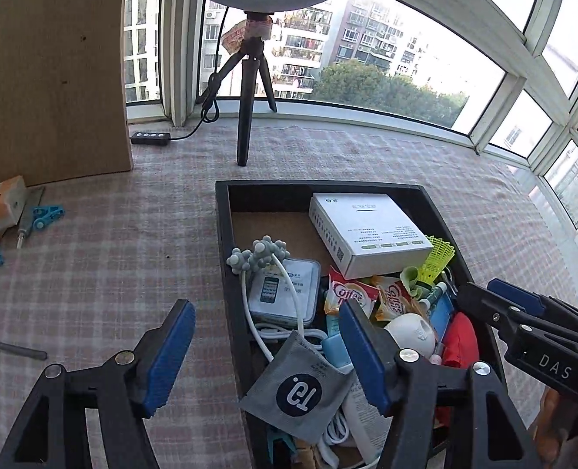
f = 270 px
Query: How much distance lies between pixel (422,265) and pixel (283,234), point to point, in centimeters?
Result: 18.1 cm
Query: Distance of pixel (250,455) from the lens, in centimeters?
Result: 18.2 cm
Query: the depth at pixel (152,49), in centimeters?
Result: 32.9 cm
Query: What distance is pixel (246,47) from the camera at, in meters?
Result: 0.289 m
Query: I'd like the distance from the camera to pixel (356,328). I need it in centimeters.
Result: 9.7 cm
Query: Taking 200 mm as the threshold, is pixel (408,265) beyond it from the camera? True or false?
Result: True
